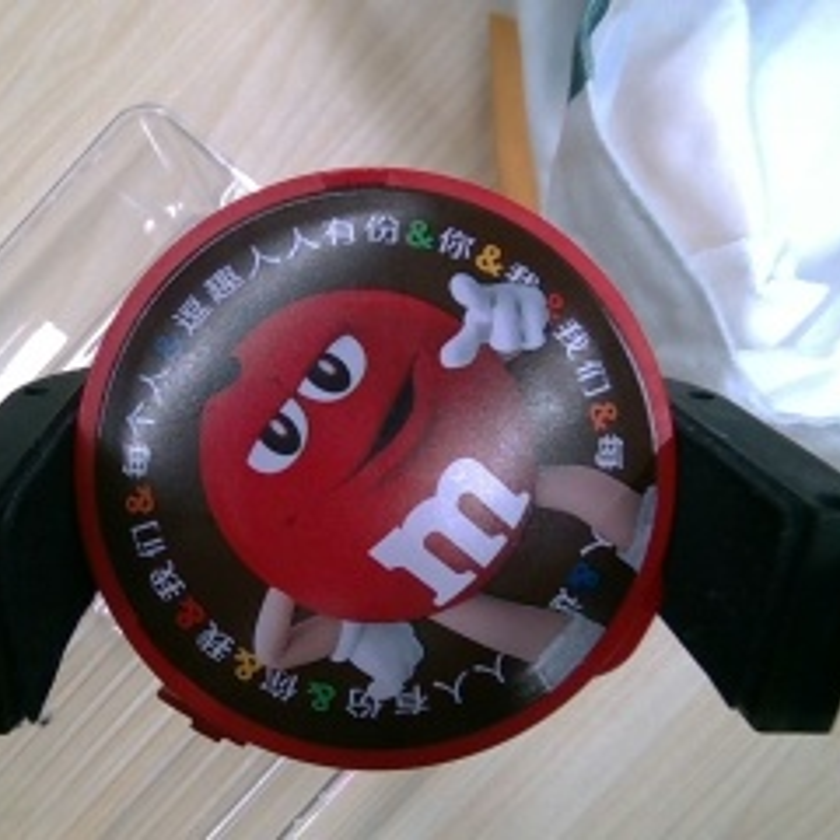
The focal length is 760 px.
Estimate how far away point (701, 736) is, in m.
0.246
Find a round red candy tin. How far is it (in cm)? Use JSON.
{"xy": [376, 460], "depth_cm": 8.1}
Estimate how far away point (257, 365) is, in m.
0.082
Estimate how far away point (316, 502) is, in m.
0.082
